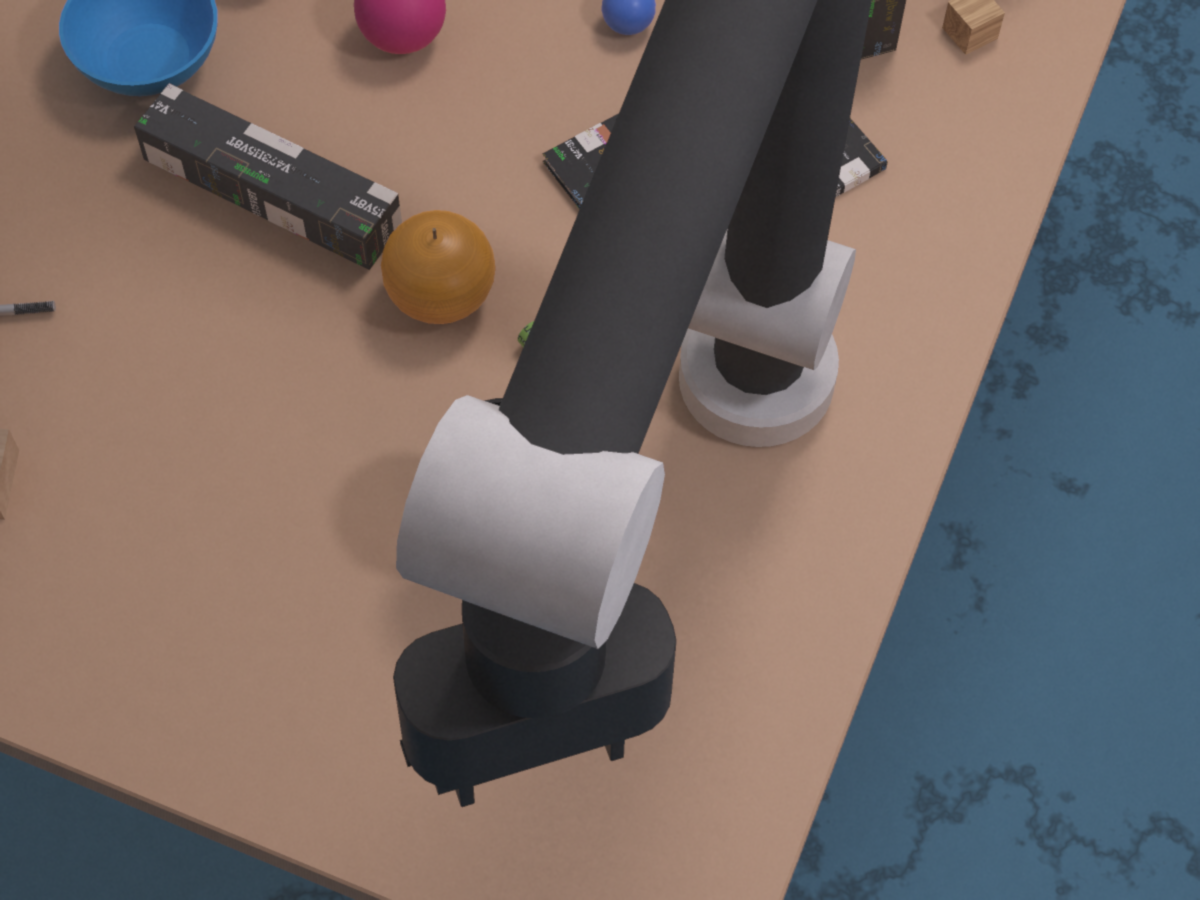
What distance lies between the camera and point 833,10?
42.22 inches

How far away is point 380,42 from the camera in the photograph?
5.079ft

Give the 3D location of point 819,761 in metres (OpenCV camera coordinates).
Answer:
(0.135, 0.192, 1.328)

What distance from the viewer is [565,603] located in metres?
0.849

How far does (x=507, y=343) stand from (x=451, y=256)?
3.19 inches

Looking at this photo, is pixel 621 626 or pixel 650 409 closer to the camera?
pixel 650 409

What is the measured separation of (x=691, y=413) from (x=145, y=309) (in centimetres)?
38.1

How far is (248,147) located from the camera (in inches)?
58.78

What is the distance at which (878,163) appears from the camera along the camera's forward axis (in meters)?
1.528

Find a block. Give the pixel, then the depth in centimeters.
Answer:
(973, 23), 156.3 centimeters

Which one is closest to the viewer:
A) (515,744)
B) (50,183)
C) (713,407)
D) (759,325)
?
(515,744)

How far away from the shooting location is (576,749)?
1.014 metres

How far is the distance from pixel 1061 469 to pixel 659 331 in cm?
139.3

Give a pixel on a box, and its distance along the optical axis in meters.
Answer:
(269, 176), 1.482 meters

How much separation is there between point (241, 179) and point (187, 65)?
4.12 inches

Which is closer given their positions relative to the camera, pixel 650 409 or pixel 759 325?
pixel 650 409

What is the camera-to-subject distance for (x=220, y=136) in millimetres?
1497

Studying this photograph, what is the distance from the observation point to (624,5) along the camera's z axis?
1560 mm

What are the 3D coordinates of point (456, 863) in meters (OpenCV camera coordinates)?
(-0.086, 0.248, 1.296)
